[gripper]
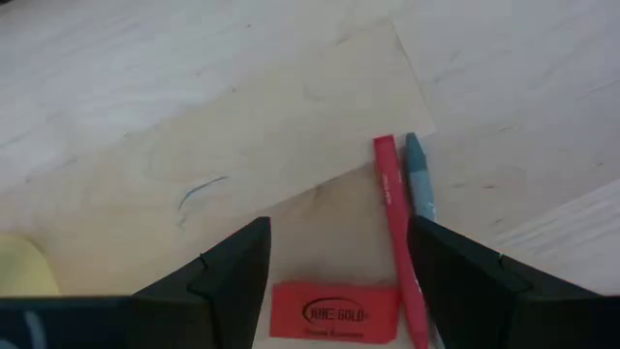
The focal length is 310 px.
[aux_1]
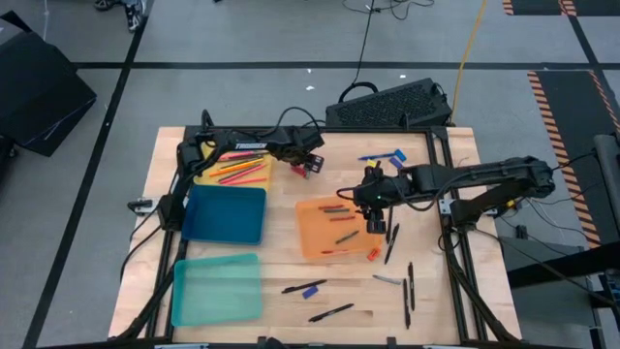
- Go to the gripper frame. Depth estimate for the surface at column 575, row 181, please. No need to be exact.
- The distance from the camera to the surface at column 575, row 181 comes out to 5 in.
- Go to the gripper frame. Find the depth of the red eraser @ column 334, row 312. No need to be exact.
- The camera sees the red eraser @ column 334, row 312 at a depth of 5 in.
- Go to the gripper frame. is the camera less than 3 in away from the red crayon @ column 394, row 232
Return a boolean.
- false
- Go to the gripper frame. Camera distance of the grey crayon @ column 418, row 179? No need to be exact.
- The estimated depth of the grey crayon @ column 418, row 179 from the camera is 5 in.
